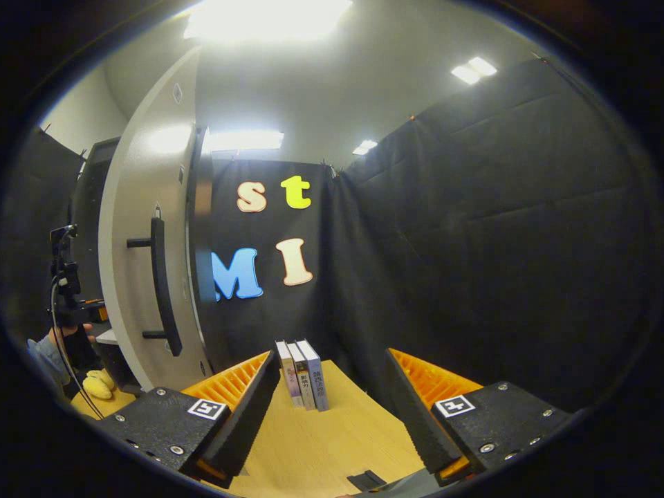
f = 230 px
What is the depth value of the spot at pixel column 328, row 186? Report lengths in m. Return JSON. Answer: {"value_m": 1.34}
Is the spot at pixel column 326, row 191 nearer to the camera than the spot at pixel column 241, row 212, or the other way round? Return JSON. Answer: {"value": "spot at pixel column 241, row 212"}
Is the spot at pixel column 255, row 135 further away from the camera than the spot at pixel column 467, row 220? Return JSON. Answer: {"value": true}
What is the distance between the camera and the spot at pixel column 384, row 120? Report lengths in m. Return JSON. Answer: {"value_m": 2.07}
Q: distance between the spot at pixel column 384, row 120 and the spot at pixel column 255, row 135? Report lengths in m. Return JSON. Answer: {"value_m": 1.50}
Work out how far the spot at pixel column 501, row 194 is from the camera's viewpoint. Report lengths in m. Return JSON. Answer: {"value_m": 0.49}
